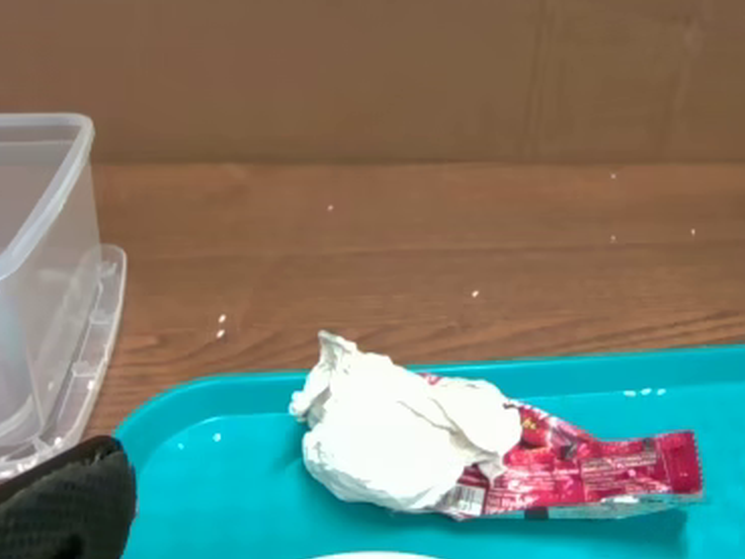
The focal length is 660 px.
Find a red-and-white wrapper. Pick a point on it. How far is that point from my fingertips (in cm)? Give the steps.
Where the fingertips would meet: at (443, 474), depth ≈ 9.5 cm
Red-and-white wrapper: at (575, 474), depth ≈ 28.0 cm
Forward = object depth - fingertip depth = 28.0 - 9.5 = 18.5 cm
Right of the fingertips ≈ 5.5 cm
Down from the fingertips ≈ 6.6 cm
Total distance = √(forward² + right² + down²) = √(18.5² + 5.5² + 6.6²) = 20.4 cm
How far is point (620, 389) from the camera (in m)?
0.360
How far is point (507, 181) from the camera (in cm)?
59.8
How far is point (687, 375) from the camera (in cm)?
36.8
